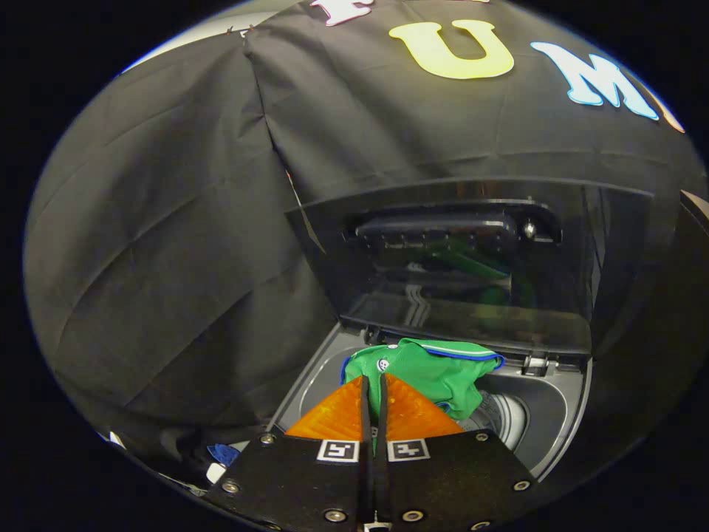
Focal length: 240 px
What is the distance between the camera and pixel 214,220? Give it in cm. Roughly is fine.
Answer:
It's about 59 cm away.
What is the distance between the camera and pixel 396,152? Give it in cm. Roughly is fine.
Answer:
It's about 59 cm away.
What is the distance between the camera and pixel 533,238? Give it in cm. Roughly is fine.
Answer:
It's about 16 cm away.
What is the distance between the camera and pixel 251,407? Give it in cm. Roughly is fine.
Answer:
It's about 67 cm away.
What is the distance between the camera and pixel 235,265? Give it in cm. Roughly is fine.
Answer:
It's about 65 cm away.
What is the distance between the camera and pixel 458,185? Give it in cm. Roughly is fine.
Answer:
It's about 17 cm away.
